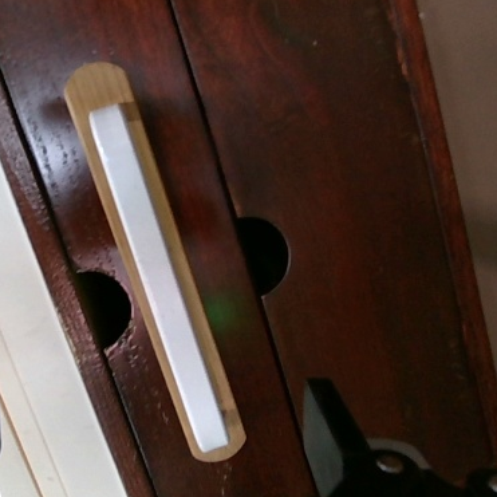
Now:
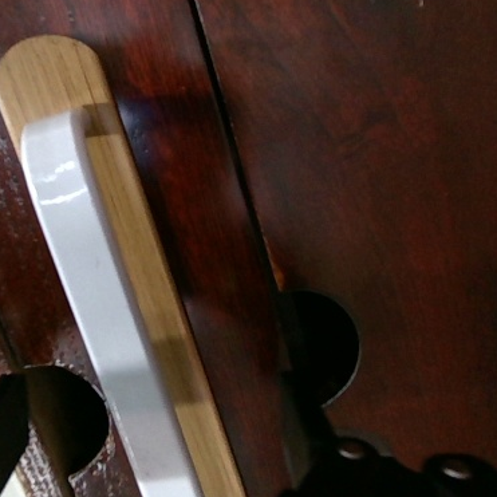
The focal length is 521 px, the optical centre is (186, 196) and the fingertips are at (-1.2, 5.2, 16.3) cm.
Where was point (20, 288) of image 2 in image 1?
[76, 219]
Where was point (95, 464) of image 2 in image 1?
[121, 340]
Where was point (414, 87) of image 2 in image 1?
[313, 92]
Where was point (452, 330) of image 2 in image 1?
[345, 242]
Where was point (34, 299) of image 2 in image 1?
[84, 226]
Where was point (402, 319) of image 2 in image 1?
[314, 235]
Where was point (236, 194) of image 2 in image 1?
[210, 157]
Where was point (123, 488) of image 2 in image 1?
[141, 358]
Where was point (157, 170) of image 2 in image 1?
[162, 143]
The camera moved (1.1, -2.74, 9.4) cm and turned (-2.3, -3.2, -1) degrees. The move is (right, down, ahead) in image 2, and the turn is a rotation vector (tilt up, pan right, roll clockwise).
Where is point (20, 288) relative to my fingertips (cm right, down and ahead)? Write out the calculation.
Match in image 1: (76, 219)
Lens distortion: small
Corrected for the turn = (76, 219) rotated by (2.3, 3.2, 1) degrees = (106, 196)
Disparity in y = 196 - 288 = -92 px
Pixels from centre = 196 - 196 = 0 px
Depth = (focal length * move down - pixels from centre * move ahead) / disparity = (521 * (-2.74) - 0 * 9.4) / (-92) = (-1427.54 - 0) / (-92) = -1427.54 / (-92) = 15.5 cm
Right of the camera = (x - centre x) * depth / focal length = (20 - 186) * 15.5 / 521 = -4.9 cm
Down from the camera = (y - centre y) * depth / focal length = (288 - 196) * 15.5 / 521 = 2.7 cm
Offset = (right, down, depth) - fingertips = (-4.9, 2.7, 15.5) - (-1.2, 5.2, 16.3) = (-3.7, -2.5, -0.8) cm
Would closing now pinch that exact spot? no
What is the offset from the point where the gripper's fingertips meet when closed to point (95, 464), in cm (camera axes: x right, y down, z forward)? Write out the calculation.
Match in image 1: (121, 340)
Lens distortion: small
Corrected for the turn = (121, 340) rotated by (2.3, 3.2, 1) degrees = (149, 316)
Disparity in y = 316 - 464 = -148 px
Pixels from centre = 316 - 196 = 120 px
Depth = (focal length * move down - pixels from centre * move ahead) / disparity = (521 * (-2.74) - 120 * 9.4) / (-148) = (-1427.54 - 1128) / (-148) = -2555.54 / (-148) = 17.3 cm
Right of the camera = (x - centre x) * depth / focal length = (95 - 186) * 17.3 / 521 = -3.0 cm
Down from the camera = (y - centre y) * depth / focal length = (464 - 196) * 17.3 / 521 = 8.9 cm
Offset = (right, down, depth) - fingertips = (-3.0, 8.9, 17.3) - (-1.2, 5.2, 16.3) = (-1.8, 3.7, 1.0) cm
Would closing now pinch that exact spot? no
